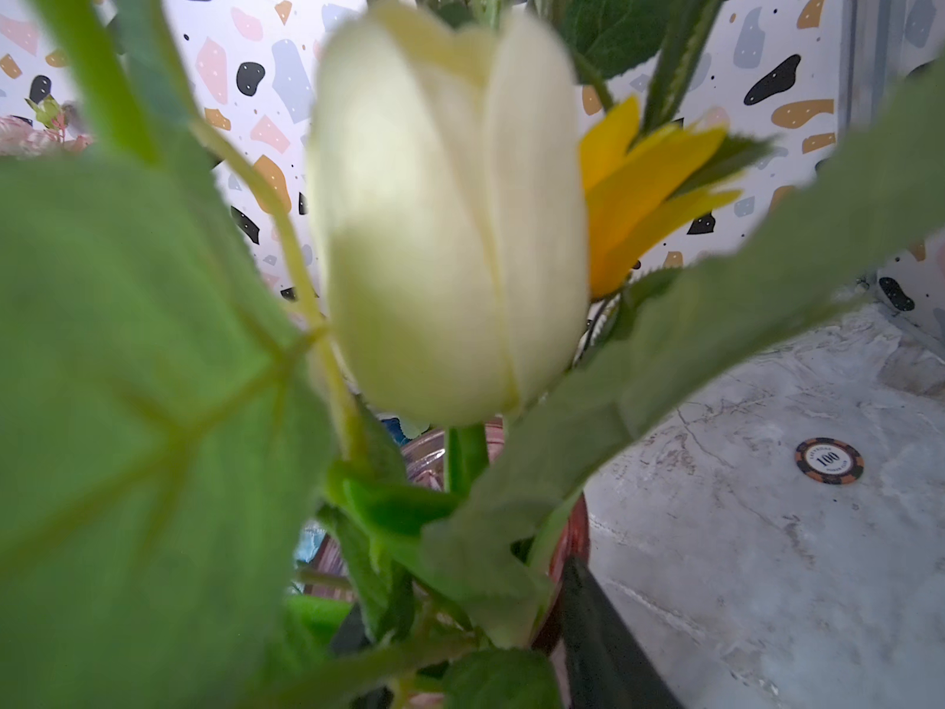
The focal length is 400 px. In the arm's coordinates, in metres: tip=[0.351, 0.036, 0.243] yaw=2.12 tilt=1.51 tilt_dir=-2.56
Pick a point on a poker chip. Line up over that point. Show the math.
Poker chip: at (830, 460)
Spot straight below the gripper: (484, 578)
Offset right in the image ≈ 0.194 m
Offset up in the image ≈ 0.168 m
Image right, in the arm's axes = (cos(yaw), sin(yaw)) = (cos(2.12), sin(2.12)) = (-0.522, 0.853)
Image up, in the arm's axes = (-sin(yaw), cos(yaw)) = (-0.853, -0.522)
Move = offset right × image right + offset up × image up = 0.194 × (-0.522, 0.853) + 0.168 × (-0.853, -0.522) = (-0.245, 0.078) m
Target = tip + move = (0.351, 0.036) + (-0.245, 0.078) = (0.106, 0.114) m
Length of the move = √((-0.245)² + 0.078²) = 0.257 m
Lined up to begin with (within 0.02 m)? 0.257 ≥ 0.02, so no
